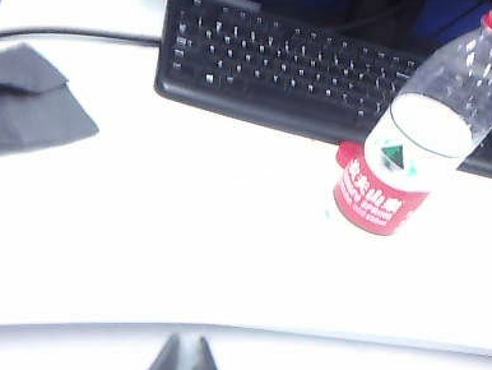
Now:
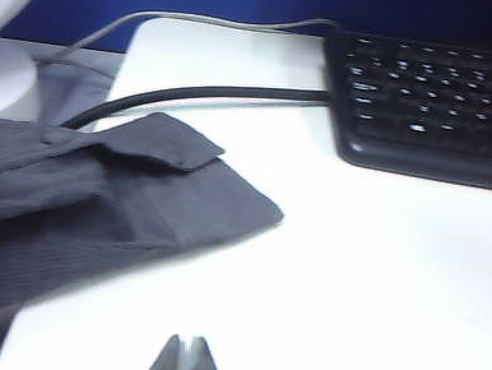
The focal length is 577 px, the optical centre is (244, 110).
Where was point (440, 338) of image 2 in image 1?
[171, 209]
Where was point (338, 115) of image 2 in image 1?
[160, 59]
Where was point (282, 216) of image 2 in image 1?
[97, 130]
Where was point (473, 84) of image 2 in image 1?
[262, 47]
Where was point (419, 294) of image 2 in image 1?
[170, 184]
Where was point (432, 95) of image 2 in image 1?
[230, 52]
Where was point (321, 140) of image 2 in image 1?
[146, 74]
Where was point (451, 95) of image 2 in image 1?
[243, 54]
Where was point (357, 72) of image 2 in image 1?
[183, 27]
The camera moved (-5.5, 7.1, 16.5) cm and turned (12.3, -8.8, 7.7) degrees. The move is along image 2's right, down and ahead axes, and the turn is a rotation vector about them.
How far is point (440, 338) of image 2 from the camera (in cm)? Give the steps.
Same point in image 1: (171, 209)
Lens distortion: small
Corrected for the turn = (171, 209) rotated by (-12.3, 8.8, -7.7) degrees = (282, 346)
Disparity in x = 282 - 440 = -158 px
Pixels from centre = 282 - 244 = 38 px
Depth = (focal length · move right - pixels from centre · move ahead) / disparity = (577 · (-5.5) - 38 · 16.5) / (-158) = (-3173.5 - 627) / (-158) = -3800.5 / (-158) = 24.1 cm
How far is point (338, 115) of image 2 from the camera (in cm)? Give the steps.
Same point in image 1: (160, 59)
Lens distortion: small
Corrected for the turn = (160, 59) rotated by (-12.3, 8.8, -7.7) degrees = (251, 189)
Disparity in x = 251 - 338 = -87 px
Pixels from centre = 251 - 244 = 7 px
Depth = (focal length · move right - pixels from centre · move ahead) / disparity = (577 · (-5.5) - 7 · 16.5) / (-87) = (-3173.5 - 115.5) / (-87) = -3289 / (-87) = 37.8 cm
